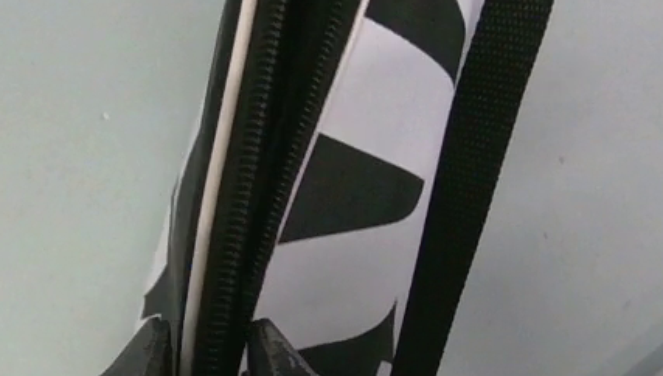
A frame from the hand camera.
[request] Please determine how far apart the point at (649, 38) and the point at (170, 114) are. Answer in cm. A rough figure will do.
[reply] About 40 centimetres apart.
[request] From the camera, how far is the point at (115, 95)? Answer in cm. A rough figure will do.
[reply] Looks like 28 centimetres.
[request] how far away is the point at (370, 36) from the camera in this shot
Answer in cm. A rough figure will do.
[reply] I'd estimate 15 centimetres.
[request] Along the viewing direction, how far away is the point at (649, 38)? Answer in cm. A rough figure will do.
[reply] About 54 centimetres from the camera.
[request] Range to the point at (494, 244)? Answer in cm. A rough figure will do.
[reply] Approximately 40 centimetres.
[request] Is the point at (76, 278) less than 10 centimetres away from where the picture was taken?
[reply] no
